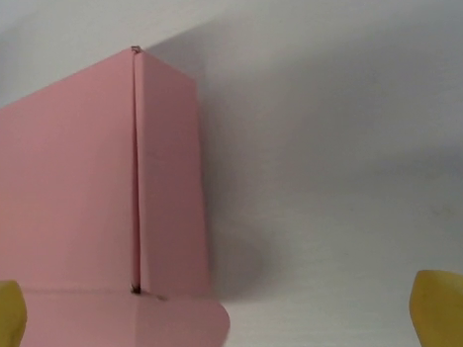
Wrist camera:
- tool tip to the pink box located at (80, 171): 3.5 in.
